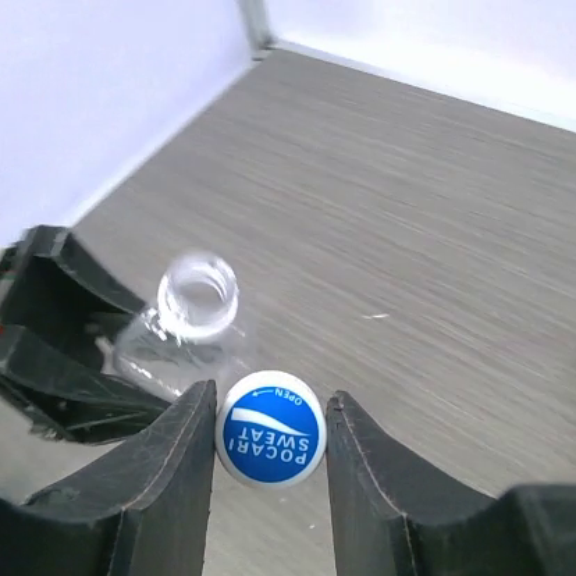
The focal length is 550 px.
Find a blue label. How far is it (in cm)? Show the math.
Position in the image: (270, 432)
Opposite edges: (223, 434), (319, 434)
Span in the image = 319 − 223 = 96 px
Physical span ≈ 2.4 cm
Distance from the camera = focal length × physical span ÷ span in the image = 550 × 2.4 ÷ 96 = 13.8 cm
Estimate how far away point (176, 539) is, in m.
0.092
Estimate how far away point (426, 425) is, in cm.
47.0
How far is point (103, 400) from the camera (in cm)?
27.3
